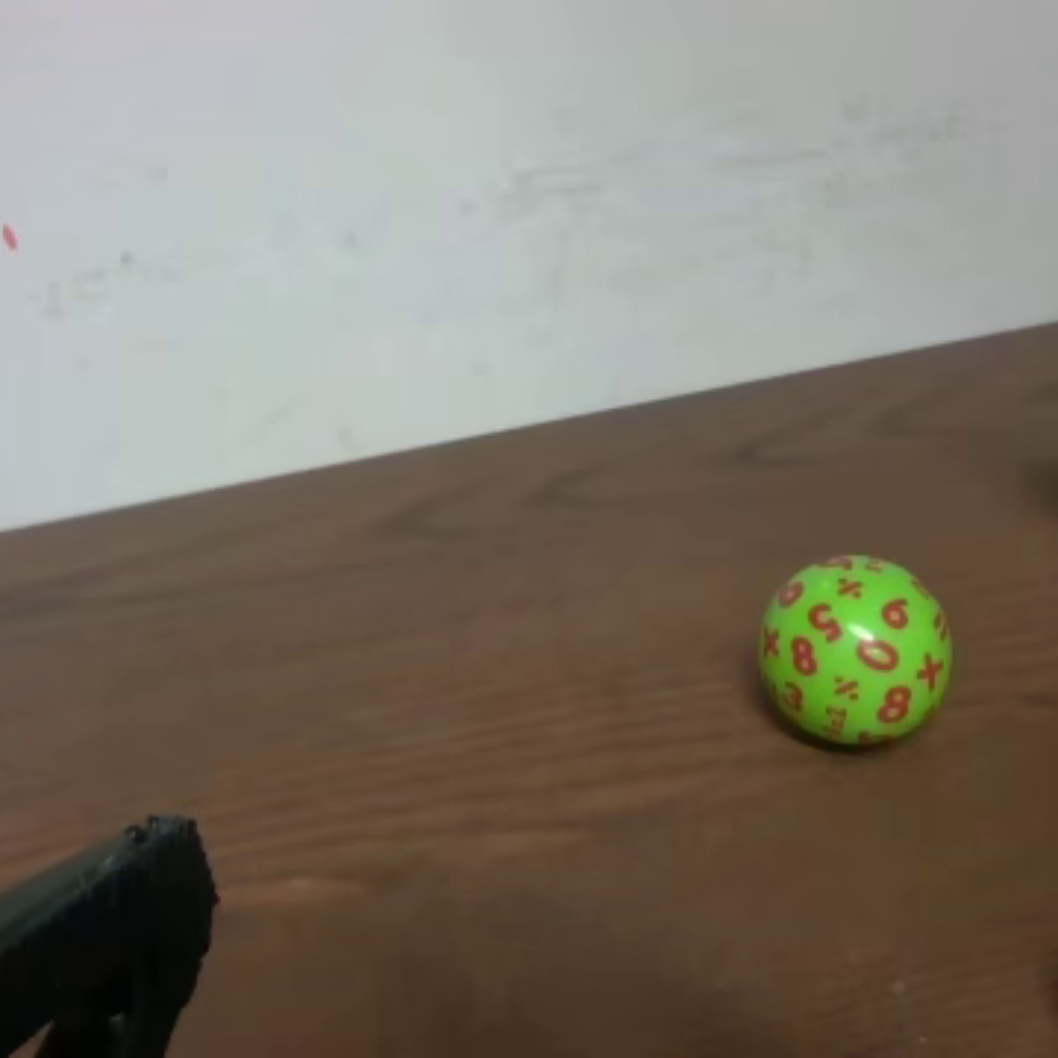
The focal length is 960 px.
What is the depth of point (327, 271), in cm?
54.7
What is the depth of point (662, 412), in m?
0.614
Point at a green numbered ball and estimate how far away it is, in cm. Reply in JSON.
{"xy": [856, 630], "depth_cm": 30.9}
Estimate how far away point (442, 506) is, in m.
0.542
